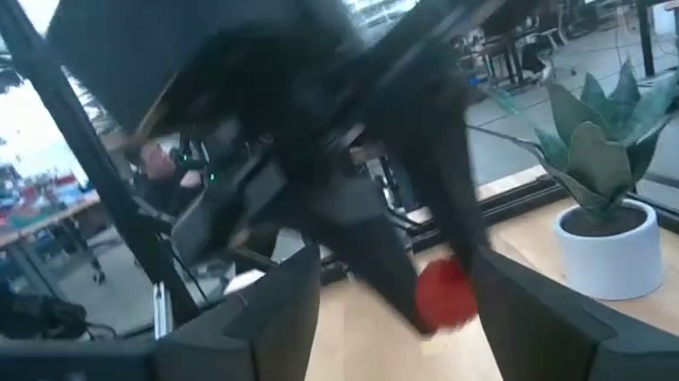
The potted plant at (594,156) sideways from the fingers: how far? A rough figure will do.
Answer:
0.18 metres right.
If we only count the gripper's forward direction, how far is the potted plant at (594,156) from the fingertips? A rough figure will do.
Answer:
About 0.23 metres.
